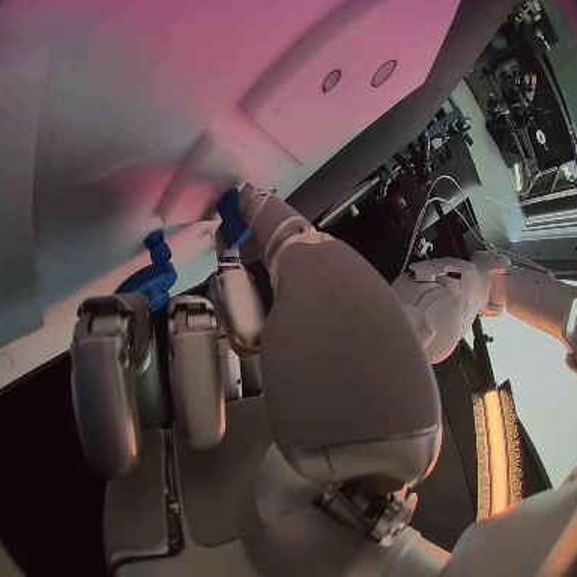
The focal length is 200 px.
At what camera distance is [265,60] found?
58 mm

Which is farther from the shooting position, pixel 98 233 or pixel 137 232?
pixel 137 232

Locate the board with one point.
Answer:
[101,96]

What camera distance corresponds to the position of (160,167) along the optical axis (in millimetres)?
71

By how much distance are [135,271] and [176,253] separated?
39mm

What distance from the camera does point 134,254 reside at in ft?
0.361

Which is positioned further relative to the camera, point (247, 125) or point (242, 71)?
point (247, 125)

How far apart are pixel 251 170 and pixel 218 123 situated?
0.146ft

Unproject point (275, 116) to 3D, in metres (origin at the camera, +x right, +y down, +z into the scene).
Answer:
(-0.005, -0.065, 0.083)

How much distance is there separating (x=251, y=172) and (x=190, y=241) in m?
0.076

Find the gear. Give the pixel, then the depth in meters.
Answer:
[148, 284], 0.136 meters

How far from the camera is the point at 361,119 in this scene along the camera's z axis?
0.146m

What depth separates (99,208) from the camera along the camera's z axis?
6.0cm

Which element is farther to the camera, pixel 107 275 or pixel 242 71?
pixel 107 275

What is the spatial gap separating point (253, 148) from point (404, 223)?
1.894m

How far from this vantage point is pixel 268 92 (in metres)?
0.069

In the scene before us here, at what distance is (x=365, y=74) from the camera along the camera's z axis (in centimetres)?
8.7

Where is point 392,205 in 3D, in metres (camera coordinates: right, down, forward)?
(0.942, -0.585, 1.631)

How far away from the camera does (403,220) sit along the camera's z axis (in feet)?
5.305
